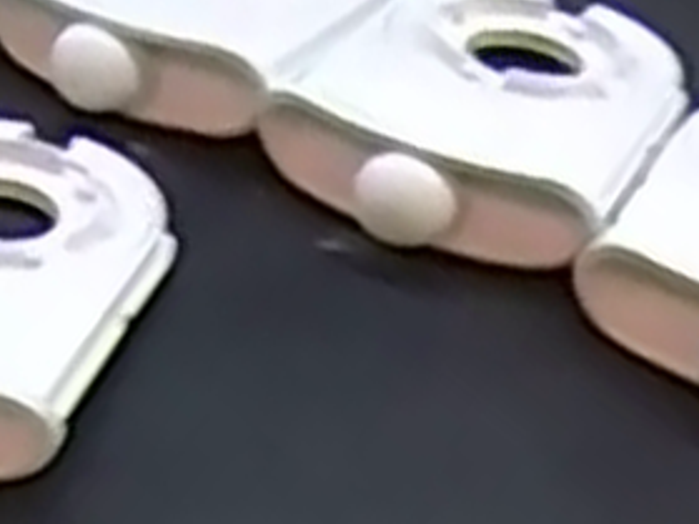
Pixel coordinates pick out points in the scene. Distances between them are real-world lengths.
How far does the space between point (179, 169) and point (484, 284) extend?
55mm

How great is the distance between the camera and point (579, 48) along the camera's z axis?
1.240 feet

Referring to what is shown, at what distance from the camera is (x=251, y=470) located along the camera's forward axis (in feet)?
0.947

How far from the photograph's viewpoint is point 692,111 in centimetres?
36.5

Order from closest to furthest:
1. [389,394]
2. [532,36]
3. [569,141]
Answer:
[389,394] → [569,141] → [532,36]

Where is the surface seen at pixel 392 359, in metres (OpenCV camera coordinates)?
(0.006, 0.015, 0.313)

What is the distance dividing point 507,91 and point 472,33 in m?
0.024

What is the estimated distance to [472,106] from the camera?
348 mm

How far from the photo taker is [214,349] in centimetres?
30.5

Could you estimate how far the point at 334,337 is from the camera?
315mm

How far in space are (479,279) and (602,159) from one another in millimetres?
30

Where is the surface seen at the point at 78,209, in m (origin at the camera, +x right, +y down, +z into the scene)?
(-0.043, -0.008, 0.319)

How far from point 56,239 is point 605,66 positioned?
114 mm

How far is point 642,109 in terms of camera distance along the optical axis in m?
0.363

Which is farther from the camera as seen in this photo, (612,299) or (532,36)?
(532,36)

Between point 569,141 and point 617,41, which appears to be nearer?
point 569,141

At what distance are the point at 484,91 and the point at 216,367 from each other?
0.083 m

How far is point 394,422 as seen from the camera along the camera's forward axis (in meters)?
0.302

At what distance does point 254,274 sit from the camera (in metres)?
0.322

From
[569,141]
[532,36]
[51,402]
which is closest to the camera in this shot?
[51,402]

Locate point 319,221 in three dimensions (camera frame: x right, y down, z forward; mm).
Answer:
(-5, -7, 338)

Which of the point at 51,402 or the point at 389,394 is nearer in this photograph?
the point at 51,402

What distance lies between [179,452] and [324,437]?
2.3 cm
